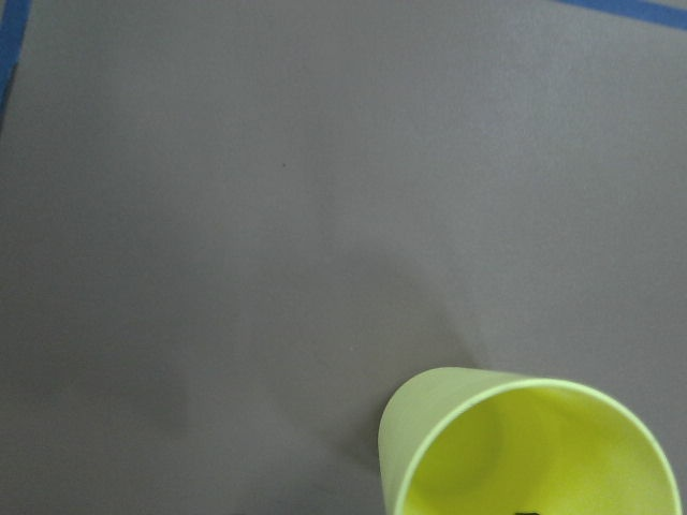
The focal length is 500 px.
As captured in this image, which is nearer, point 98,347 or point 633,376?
point 98,347

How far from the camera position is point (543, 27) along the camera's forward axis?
0.724 ft

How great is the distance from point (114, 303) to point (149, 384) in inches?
1.39

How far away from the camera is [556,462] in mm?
176

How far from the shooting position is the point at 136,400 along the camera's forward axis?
0.197 meters

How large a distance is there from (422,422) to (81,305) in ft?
0.458

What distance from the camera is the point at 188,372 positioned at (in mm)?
199

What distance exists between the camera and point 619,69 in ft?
0.732

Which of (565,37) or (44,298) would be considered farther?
(565,37)

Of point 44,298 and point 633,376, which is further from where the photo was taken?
point 633,376

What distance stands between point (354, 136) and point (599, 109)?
0.111m

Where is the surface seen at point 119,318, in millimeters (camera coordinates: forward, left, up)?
(198, 89, -23)

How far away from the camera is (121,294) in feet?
0.650

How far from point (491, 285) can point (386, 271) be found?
0.045 meters

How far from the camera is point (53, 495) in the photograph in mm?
192

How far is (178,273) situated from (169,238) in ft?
0.047

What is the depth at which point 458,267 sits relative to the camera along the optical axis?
0.695 ft

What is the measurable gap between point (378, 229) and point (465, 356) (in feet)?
0.213

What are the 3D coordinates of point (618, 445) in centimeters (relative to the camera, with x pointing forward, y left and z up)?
(14.9, -8.2, -5.6)

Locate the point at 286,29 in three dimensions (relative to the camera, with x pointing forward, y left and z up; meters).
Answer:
(0.209, 0.024, 0.097)

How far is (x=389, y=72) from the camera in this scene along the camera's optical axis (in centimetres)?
21.3
